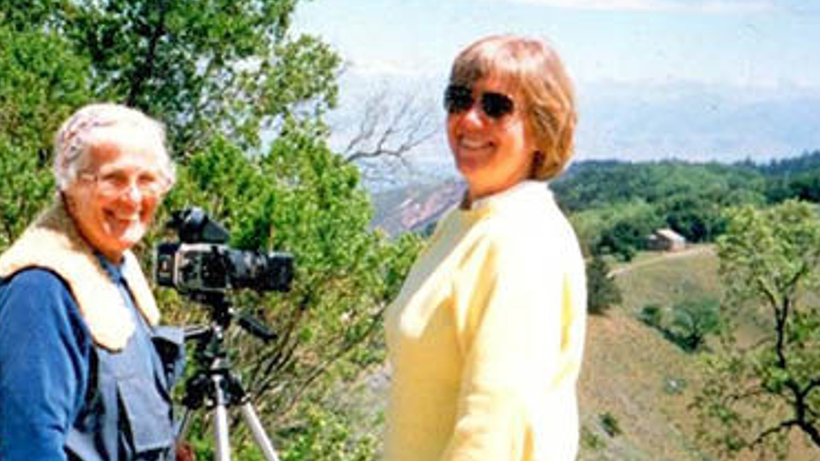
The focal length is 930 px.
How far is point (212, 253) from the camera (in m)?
2.25
